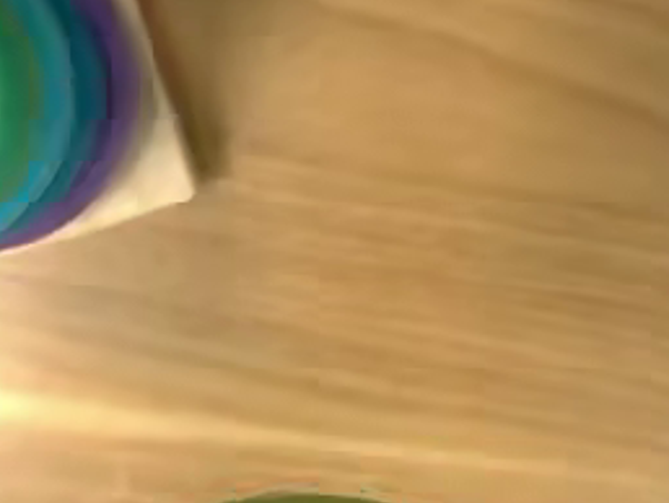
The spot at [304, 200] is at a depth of 27.3 cm.
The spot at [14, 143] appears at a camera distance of 17.2 cm.
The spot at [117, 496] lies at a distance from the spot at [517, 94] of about 15.8 cm.
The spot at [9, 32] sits 16.9 cm from the camera.
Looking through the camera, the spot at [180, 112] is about 26.6 cm away.
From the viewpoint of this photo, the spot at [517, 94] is 27.1 cm away.
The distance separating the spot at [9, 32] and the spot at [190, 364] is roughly 13.1 cm.
